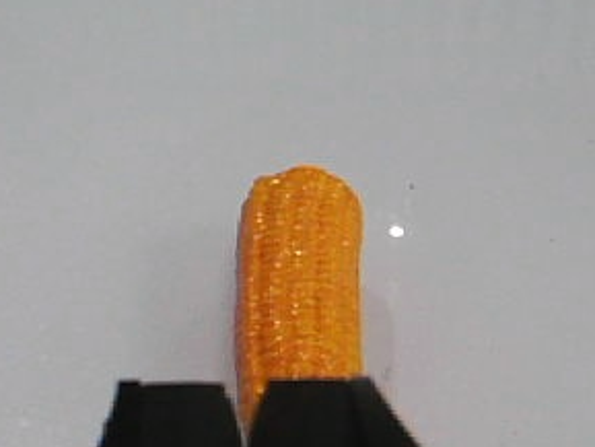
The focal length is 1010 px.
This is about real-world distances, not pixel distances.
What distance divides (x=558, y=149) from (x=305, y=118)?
11.8 centimetres

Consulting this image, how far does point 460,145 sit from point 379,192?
5.6 centimetres

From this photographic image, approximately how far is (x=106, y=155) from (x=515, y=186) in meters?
0.18

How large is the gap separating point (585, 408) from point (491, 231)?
0.10 meters

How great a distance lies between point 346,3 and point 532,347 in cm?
30.4

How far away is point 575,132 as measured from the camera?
0.48m

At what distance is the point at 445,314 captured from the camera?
1.241ft

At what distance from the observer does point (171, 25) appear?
58.0 cm

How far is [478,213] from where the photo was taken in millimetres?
430

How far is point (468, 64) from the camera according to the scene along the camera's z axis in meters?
0.54

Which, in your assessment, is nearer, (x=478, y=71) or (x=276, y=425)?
(x=276, y=425)

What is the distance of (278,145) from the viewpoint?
1.552ft

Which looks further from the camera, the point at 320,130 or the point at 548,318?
the point at 320,130

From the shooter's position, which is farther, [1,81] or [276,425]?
[1,81]

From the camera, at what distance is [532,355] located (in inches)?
14.25

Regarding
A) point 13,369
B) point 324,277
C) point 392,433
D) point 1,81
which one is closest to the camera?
point 392,433

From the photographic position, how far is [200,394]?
0.366 ft

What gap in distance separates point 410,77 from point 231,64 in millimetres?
95

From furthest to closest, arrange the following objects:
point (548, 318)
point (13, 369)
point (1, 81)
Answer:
1. point (1, 81)
2. point (548, 318)
3. point (13, 369)

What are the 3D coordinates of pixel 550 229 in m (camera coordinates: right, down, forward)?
(0.102, 0.002, 0.421)

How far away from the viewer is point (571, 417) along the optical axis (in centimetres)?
33.9

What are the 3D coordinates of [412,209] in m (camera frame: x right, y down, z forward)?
(0.049, -0.006, 0.432)

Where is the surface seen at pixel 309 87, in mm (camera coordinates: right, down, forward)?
(6, -70, 520)
